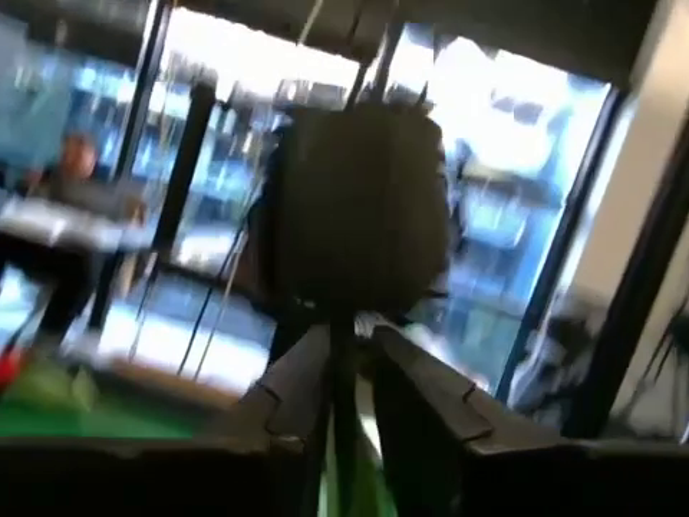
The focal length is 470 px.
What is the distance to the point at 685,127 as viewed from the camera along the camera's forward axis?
58.6cm

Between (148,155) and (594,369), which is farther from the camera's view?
(148,155)

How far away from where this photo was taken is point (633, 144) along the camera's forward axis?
3014 millimetres

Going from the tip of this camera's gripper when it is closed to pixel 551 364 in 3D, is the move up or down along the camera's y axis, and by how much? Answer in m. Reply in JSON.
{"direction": "down", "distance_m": 0.581}

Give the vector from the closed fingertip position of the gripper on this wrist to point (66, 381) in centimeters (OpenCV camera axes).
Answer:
(-35.5, 13.6, 45.2)

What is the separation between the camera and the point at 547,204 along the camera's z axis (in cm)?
341.7

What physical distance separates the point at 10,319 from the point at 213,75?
196.8 centimetres

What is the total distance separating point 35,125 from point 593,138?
3.797 meters

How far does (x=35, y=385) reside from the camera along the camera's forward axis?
20.93 inches

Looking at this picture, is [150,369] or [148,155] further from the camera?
[148,155]

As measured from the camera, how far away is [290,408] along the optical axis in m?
0.066

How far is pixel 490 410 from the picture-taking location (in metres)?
0.066

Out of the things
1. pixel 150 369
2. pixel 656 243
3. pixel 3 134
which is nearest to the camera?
pixel 656 243

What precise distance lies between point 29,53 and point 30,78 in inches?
5.92

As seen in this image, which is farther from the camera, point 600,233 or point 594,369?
point 600,233

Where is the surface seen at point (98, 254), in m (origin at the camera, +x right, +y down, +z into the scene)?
(-0.976, -0.014, 1.769)

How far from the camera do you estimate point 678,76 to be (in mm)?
2888

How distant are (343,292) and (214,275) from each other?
0.915m

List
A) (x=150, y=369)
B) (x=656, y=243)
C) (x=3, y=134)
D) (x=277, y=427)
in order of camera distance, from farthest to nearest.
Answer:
(x=3, y=134) > (x=150, y=369) > (x=656, y=243) > (x=277, y=427)

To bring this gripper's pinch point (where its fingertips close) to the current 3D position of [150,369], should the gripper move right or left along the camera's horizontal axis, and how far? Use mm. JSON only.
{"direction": "left", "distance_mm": 306}

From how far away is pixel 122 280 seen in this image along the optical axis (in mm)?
2070

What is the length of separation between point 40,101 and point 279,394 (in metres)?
3.679

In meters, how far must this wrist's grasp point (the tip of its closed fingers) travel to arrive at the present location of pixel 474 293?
3.555

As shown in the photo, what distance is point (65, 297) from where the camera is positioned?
210.2 cm

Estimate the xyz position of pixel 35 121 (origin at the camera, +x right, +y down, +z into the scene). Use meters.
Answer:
(-2.082, -0.923, 2.967)

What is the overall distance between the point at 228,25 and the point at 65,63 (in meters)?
1.111

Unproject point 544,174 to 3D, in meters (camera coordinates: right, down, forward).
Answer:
(1.406, -0.593, 3.388)
